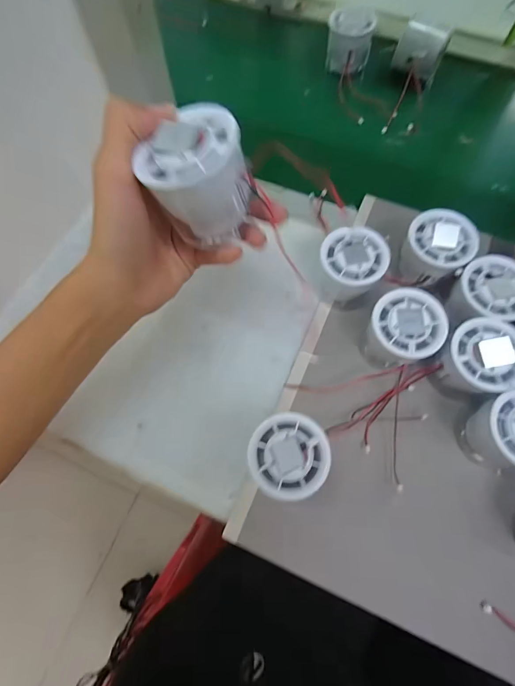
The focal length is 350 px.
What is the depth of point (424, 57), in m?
0.424
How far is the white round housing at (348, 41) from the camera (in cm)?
46.0
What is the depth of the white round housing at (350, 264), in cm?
32.5
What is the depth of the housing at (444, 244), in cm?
32.6
